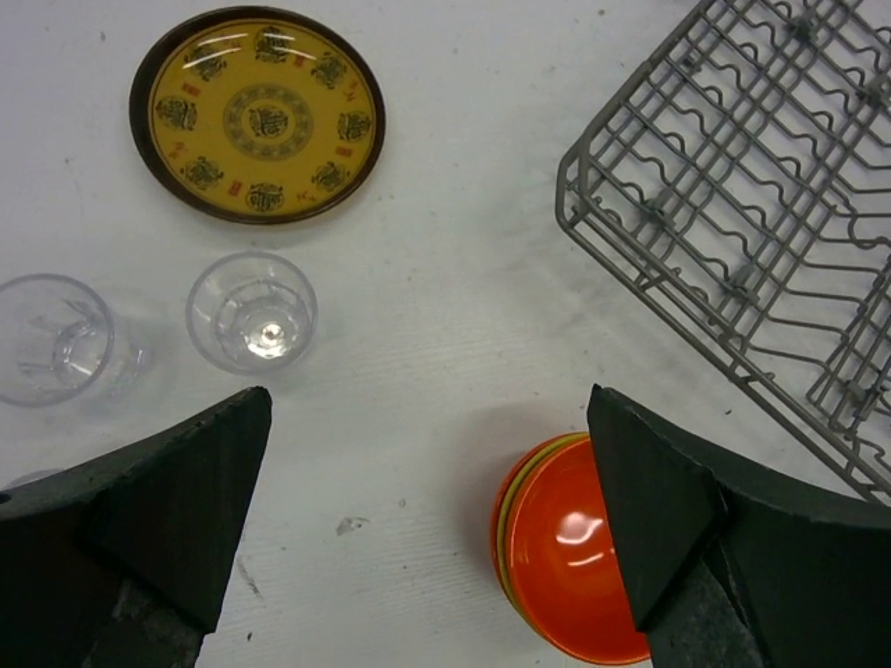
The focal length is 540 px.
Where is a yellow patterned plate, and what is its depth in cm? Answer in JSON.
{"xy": [258, 107], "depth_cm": 34.6}
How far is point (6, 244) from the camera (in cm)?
32.0
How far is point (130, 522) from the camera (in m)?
0.084
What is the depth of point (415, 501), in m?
0.336
